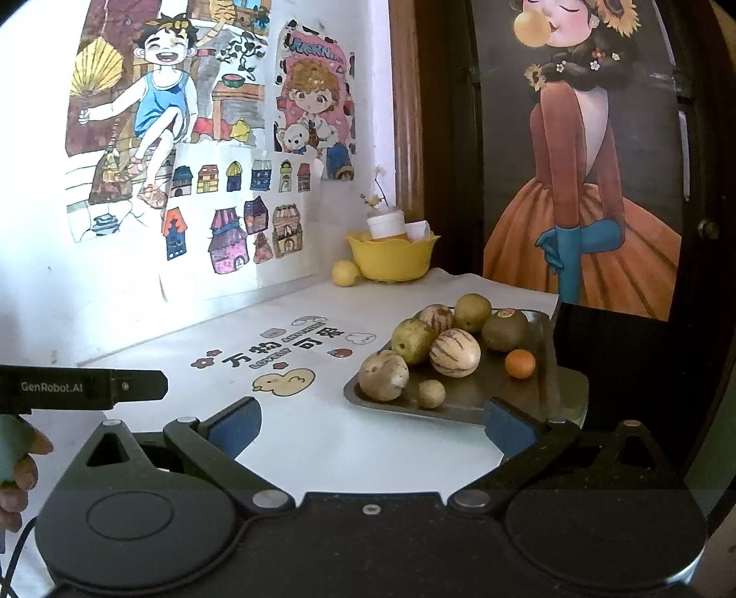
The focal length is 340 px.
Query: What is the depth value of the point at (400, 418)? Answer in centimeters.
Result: 29.9 centimeters
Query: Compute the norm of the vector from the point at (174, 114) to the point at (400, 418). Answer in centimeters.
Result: 53.6 centimeters
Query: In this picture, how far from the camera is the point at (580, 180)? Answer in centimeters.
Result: 74.8 centimeters
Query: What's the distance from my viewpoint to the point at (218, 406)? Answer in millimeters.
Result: 316 millimeters
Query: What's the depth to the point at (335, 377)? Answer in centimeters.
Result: 37.5 centimeters
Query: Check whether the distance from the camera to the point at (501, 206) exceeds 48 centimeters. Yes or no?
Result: Yes
